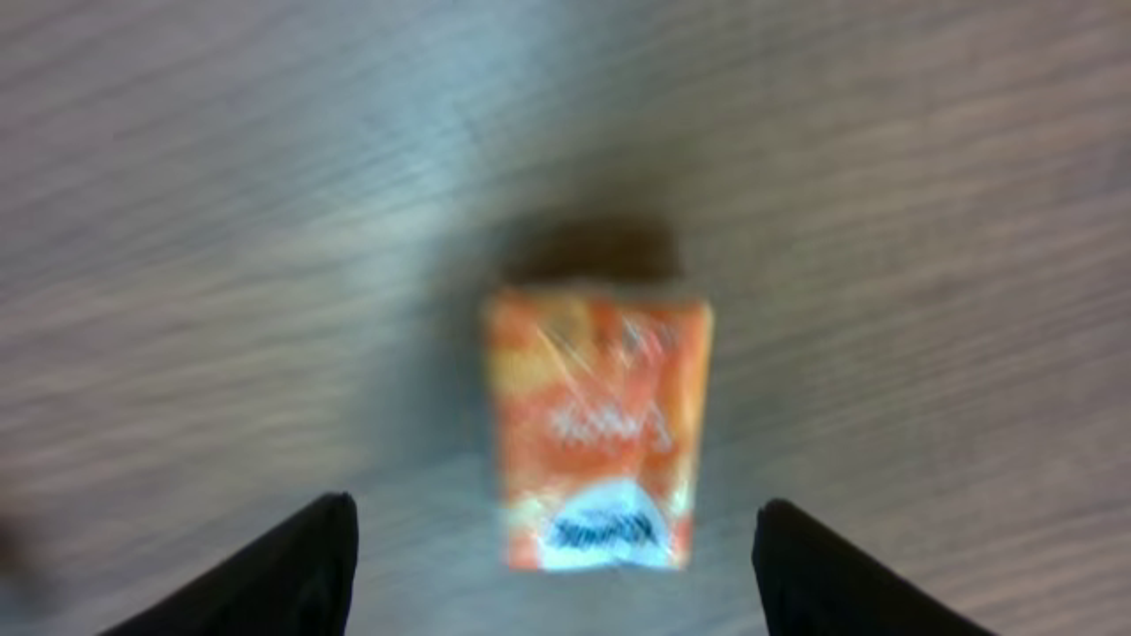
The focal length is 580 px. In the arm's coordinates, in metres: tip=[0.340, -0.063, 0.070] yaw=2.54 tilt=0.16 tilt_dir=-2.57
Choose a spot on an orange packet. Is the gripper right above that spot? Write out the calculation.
Orange packet: at (598, 359)
Going straight down, the gripper lands at: (549, 415)
Error right in the image ≈ 0.011 m
Error up in the image ≈ 0.014 m
Image right, in the arm's axes = (cos(yaw), sin(yaw)) = (cos(2.54), sin(2.54)) = (-0.824, 0.566)
Image up, in the arm's axes = (-sin(yaw), cos(yaw)) = (-0.566, -0.824)
Move = error right × image right + error up × image up = 0.011 × (-0.824, 0.566) + 0.014 × (-0.566, -0.824) = (-0.017, -0.005) m
New position = tip + move = (0.340, -0.063) + (-0.017, -0.005) = (0.323, -0.068) m
Length of the move = √((-0.017)² + (-0.005)²) = 0.018 m
Lined up (within 0.02 m)? 0.018 < 0.02, so yes
